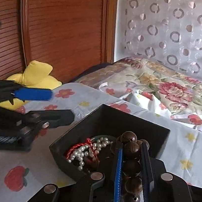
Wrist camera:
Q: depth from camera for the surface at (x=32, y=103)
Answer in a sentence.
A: Judging by eye, the surface at (x=32, y=103) is 39.6 cm from the camera.
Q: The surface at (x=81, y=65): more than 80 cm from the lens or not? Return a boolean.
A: True
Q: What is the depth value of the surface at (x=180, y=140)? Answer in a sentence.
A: The range from the camera to the surface at (x=180, y=140) is 25.6 cm.
